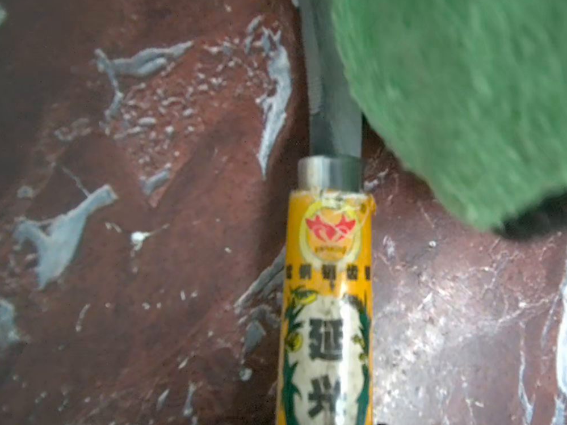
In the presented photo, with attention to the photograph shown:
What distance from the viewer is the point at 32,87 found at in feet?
0.330

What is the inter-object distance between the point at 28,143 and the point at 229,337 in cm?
6.6

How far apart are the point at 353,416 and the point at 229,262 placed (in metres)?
0.047

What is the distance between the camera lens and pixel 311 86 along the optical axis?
0.105 metres

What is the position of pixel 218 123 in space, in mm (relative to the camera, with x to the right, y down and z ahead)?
(-17, -22, 105)

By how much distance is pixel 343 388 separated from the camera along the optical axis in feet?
0.241

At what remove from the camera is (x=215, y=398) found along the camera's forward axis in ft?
0.322

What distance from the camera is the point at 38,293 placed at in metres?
0.096

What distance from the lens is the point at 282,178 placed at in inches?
4.16

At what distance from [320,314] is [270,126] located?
5.2 cm

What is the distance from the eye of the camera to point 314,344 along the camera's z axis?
75 mm

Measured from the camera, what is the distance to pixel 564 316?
112 mm

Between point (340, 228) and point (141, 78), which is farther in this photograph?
point (141, 78)

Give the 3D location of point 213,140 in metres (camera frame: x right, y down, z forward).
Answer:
(-0.018, -0.018, 0.104)

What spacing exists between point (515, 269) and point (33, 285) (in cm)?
13.2

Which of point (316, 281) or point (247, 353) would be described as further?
point (247, 353)

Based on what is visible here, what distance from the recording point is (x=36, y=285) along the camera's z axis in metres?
0.096

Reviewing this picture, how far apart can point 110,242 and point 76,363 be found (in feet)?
0.092

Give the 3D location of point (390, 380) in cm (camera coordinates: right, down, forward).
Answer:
(3.1, 4.5, 10.4)

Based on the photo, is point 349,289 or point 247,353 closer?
point 349,289

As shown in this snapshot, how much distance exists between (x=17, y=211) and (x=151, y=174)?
3.1 centimetres
